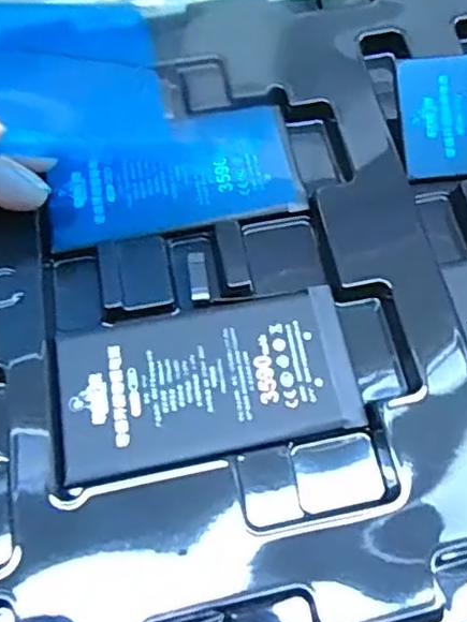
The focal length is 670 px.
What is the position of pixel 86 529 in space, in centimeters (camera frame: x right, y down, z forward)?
(-3.7, 5.5, 18.3)

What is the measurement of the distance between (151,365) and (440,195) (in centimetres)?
11.3

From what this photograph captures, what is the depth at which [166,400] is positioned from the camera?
20.0 centimetres

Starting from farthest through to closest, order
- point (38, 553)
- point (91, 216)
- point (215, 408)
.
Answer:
point (91, 216)
point (215, 408)
point (38, 553)

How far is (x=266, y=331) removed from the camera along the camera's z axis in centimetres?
20.8

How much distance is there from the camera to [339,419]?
0.20m

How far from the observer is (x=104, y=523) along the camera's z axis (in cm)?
18.3

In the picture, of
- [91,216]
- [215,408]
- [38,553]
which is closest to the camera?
[38,553]

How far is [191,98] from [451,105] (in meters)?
0.09

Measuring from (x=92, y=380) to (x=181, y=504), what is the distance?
1.74 inches

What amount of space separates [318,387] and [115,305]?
0.216 feet

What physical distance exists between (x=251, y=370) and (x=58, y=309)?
0.07m

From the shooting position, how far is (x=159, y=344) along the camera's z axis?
0.678ft

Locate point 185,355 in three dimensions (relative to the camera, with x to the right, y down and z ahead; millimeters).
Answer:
(-14, 13, 205)

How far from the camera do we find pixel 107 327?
0.21 metres

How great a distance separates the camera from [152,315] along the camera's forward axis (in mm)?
211

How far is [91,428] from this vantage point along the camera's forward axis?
0.647 feet

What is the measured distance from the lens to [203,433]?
197 millimetres

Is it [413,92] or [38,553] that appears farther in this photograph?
[413,92]

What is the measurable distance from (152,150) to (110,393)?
86mm

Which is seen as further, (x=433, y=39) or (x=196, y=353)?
(x=433, y=39)

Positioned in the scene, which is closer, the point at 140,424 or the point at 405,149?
the point at 140,424

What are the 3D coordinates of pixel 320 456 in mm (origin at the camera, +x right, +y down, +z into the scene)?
(25, 41, 200)
